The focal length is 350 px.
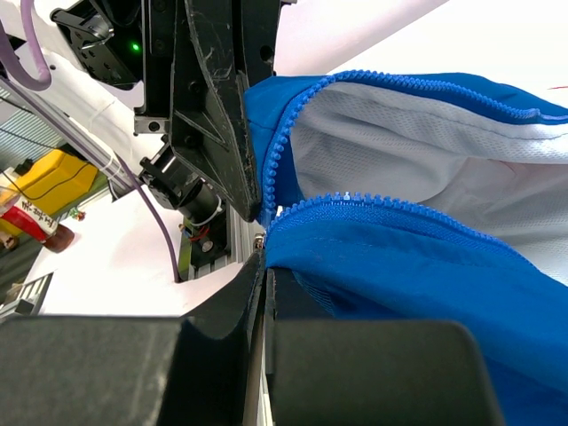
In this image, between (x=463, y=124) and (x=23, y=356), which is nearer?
(x=23, y=356)

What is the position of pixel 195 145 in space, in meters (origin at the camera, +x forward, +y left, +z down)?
(0.196, 0.050, -0.041)

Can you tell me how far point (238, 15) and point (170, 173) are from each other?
0.35 m

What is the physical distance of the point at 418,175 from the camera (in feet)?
0.67

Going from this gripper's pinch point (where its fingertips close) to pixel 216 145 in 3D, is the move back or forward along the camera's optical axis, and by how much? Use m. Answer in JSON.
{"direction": "forward", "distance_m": 0.024}

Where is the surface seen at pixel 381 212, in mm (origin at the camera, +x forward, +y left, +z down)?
(127, -35, -2)

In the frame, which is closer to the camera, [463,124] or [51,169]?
[463,124]

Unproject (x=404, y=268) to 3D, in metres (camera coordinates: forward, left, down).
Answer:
(0.120, -0.042, 0.017)

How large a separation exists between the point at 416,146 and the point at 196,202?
409 millimetres

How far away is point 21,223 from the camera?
2.505 ft

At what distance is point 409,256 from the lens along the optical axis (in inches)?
4.92

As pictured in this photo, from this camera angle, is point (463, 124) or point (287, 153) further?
point (463, 124)

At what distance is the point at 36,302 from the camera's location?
2.426 ft

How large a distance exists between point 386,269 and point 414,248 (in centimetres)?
1.6

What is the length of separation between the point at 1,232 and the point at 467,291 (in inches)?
184.51

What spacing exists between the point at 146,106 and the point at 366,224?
0.15 metres

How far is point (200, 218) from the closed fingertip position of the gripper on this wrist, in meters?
0.43

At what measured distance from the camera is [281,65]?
2.458 ft

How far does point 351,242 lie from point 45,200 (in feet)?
12.87

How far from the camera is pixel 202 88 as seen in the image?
18.3 cm

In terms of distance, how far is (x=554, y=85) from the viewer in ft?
1.36

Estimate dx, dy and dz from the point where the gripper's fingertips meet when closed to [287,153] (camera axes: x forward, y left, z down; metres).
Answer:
(0.002, -0.008, -0.045)

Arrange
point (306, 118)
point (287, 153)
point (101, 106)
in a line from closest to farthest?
point (287, 153), point (306, 118), point (101, 106)

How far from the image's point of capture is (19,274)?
301.0cm

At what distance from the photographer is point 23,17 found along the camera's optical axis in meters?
0.30

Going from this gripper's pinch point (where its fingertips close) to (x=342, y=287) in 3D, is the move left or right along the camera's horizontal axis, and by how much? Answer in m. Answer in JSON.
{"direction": "right", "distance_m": 0.026}

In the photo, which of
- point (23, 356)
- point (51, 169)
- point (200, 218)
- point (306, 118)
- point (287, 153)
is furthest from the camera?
point (51, 169)
